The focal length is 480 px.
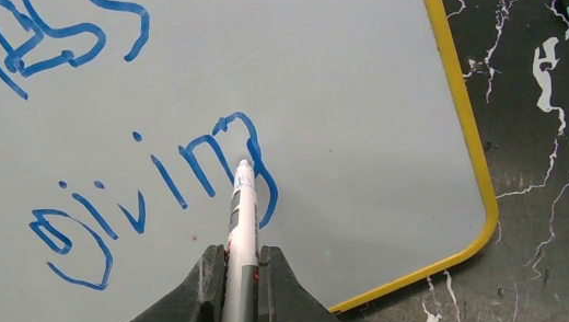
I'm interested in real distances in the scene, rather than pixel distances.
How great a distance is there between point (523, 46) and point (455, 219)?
0.476ft

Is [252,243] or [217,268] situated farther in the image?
[252,243]

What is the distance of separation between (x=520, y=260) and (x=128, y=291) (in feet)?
0.669

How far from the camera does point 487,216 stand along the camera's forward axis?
0.733ft

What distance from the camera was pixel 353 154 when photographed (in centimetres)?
20.2

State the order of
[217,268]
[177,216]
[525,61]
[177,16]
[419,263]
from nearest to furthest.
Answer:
[217,268]
[177,16]
[177,216]
[419,263]
[525,61]

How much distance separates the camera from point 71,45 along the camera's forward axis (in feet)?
0.570

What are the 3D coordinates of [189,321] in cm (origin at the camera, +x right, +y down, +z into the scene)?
(-1.7, 2.9, 8.4)

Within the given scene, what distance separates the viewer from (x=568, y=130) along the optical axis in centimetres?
27.4

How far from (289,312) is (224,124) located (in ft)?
0.378

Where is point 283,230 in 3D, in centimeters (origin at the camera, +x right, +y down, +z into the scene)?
(0.0, 3.2, 21.7)

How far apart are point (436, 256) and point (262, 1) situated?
145mm

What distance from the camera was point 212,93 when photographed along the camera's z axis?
0.610ft

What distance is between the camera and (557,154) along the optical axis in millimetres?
270

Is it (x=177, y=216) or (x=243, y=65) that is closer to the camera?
(x=243, y=65)

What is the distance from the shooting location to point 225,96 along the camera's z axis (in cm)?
18.7

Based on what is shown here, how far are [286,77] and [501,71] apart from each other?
0.589 ft

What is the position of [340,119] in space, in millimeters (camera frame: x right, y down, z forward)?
(22, -16, 194)

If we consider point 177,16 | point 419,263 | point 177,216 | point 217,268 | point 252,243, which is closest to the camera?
point 217,268

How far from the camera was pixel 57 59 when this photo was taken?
176 mm

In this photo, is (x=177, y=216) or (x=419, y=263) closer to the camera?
(x=177, y=216)

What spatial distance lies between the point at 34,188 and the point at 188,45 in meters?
0.092

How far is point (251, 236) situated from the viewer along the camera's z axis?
5.70 inches
